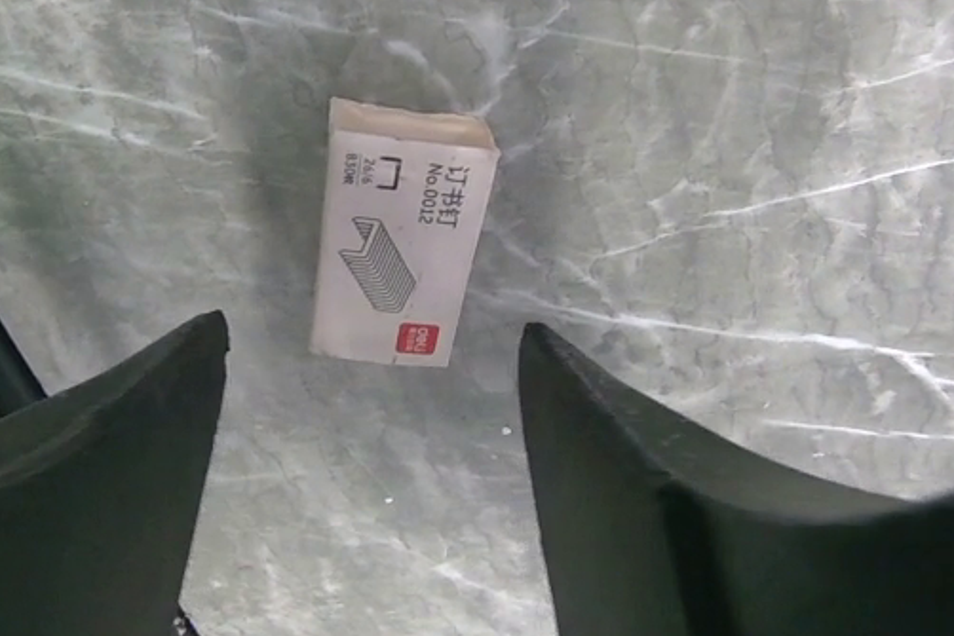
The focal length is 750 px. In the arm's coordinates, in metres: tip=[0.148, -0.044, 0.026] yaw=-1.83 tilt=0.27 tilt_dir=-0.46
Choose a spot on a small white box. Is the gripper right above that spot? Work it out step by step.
Small white box: at (409, 175)
Where the gripper would land: (370, 324)
Gap right in the picture ≈ 0.008 m
Gap up in the picture ≈ 0.034 m
Picture right, in the arm's axes = (cos(yaw), sin(yaw)) = (cos(-1.83), sin(-1.83)) = (-0.256, -0.967)
Picture up, in the arm's axes = (-sin(yaw), cos(yaw)) = (0.967, -0.256)
Move = gap right × picture right + gap up × picture up = 0.008 × (-0.256, -0.967) + 0.034 × (0.967, -0.256) = (0.031, -0.016) m
New position = tip + move = (0.148, -0.044) + (0.031, -0.016) = (0.179, -0.060) m
Distance to move = √(0.031² + (-0.016)²) = 0.035 m
Lined up (within 0.02 m)? 0.035 ≥ 0.02, so no
